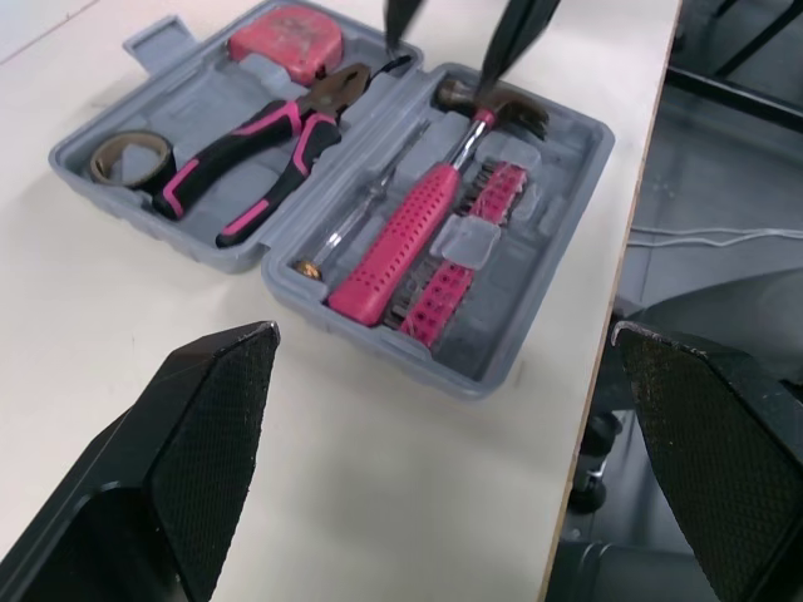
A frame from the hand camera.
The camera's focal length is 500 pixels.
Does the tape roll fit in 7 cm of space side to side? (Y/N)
Y.

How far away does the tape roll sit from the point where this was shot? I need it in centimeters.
Maybe 25.8 cm.

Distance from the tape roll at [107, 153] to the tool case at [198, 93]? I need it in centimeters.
It's about 6.6 cm.

